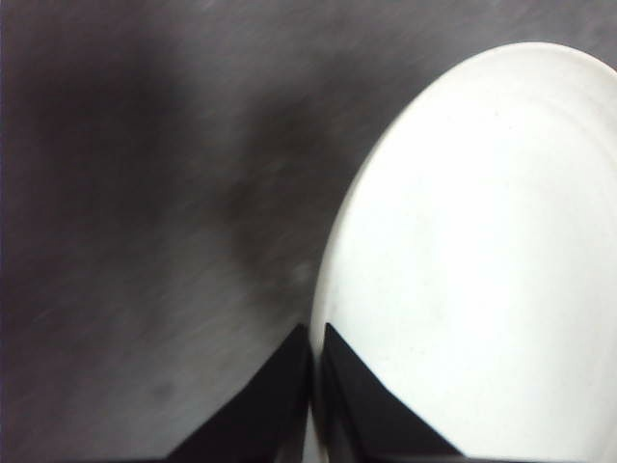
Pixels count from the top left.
> What depth does the camera see pixel x=226, y=274 at? Report lengths in m. A rough figure will do.
0.22
> So how far away from us is pixel x=214, y=131 in this picture? Report lengths in m. A rough figure will do.
0.23
> Work out how far pixel x=452, y=63 is from the camera's viewpoint. Report lengths in m. A rough figure will do.
0.31
